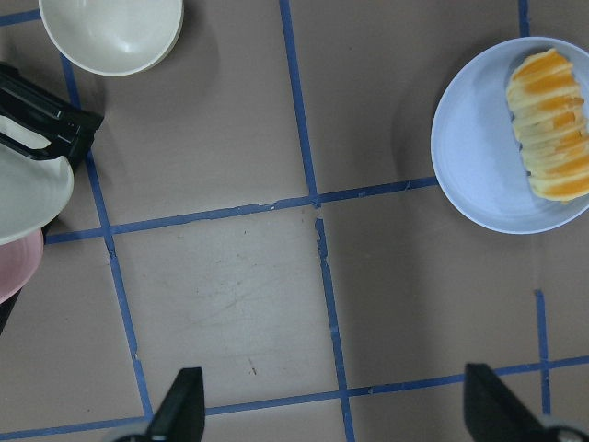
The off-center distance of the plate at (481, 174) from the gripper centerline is 19.0 centimetres right.
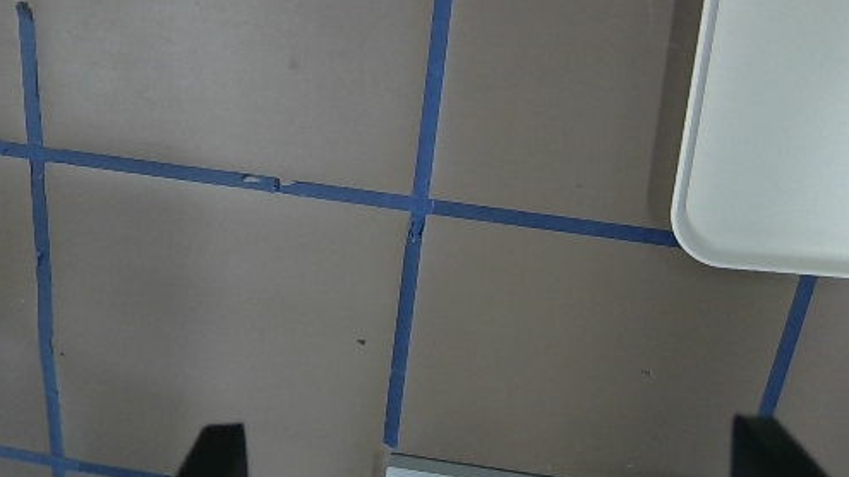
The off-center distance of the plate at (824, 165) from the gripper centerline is 21.4 centimetres right.
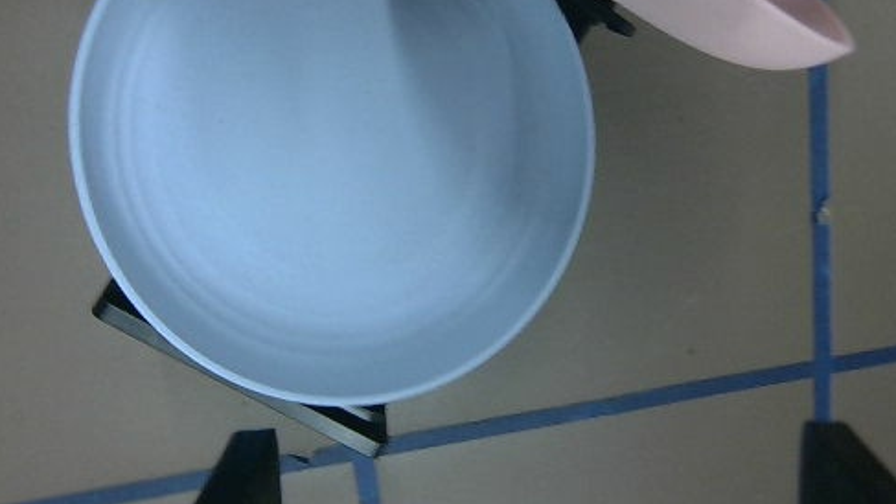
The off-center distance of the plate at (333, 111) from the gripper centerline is 6.8 centimetres left.
